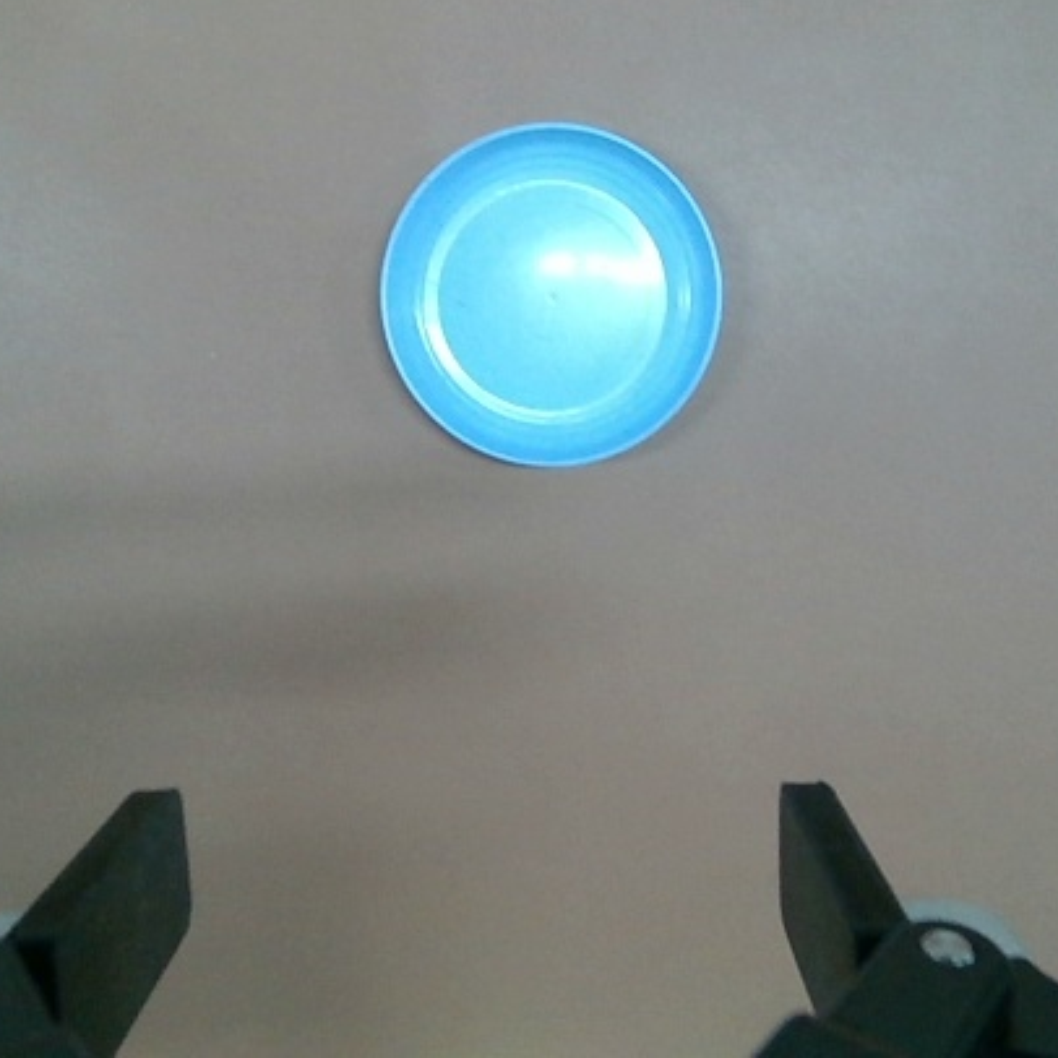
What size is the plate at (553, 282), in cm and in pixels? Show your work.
Actual size: about 19.8 cm
Opposite edges: (551, 123), (551, 465)
Apparent size = 465 - 123 = 342 px
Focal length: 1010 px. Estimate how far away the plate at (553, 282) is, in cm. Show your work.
Depth = focal length * actual size / apparent size = 1010 * 19.8 / 342 = 58.5 cm
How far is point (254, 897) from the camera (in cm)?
64.4
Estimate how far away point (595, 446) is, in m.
0.595
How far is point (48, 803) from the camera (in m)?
0.643
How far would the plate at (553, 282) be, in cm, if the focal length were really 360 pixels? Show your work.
Depth = focal length * actual size / apparent size = 360 * 19.8 / 342 = 20.8 cm
